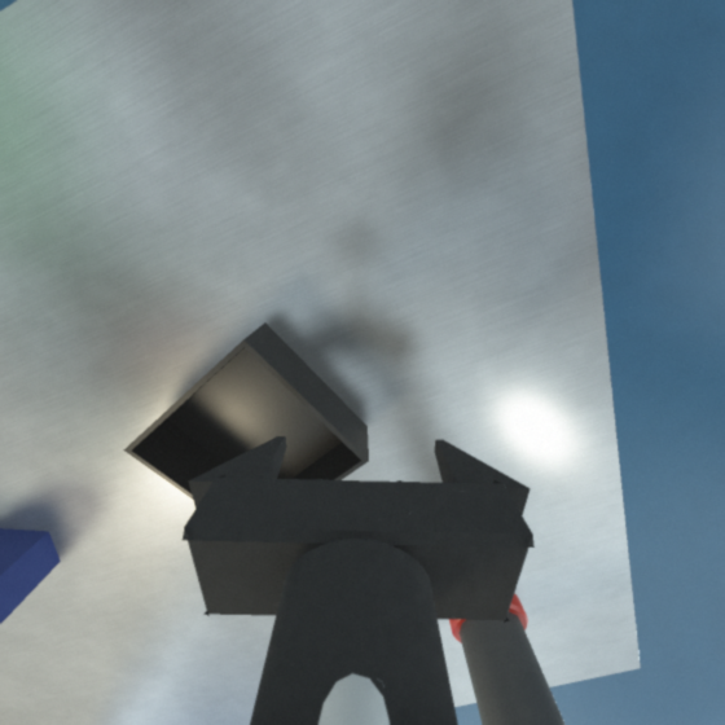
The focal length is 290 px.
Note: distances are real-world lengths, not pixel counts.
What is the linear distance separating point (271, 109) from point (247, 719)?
2.528 feet

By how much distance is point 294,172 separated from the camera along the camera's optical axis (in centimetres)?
19.5

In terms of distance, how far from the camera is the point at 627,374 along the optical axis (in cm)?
118.9

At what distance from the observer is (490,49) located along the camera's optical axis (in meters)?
0.173

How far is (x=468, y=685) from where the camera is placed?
1.405 ft

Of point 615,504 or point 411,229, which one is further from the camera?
point 615,504

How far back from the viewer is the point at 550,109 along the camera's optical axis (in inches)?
7.24

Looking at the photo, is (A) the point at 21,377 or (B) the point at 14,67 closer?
(B) the point at 14,67

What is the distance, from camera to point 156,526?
30.8cm

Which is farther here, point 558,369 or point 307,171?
point 558,369

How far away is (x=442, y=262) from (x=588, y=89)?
113.4 cm

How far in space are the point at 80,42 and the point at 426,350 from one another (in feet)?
0.938

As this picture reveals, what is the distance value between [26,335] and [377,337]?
277mm

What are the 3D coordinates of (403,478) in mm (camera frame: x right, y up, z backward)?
(40, -113, -289)

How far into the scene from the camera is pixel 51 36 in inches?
6.66

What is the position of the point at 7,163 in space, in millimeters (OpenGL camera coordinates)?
(-230, 129, -191)

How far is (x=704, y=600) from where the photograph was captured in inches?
67.68
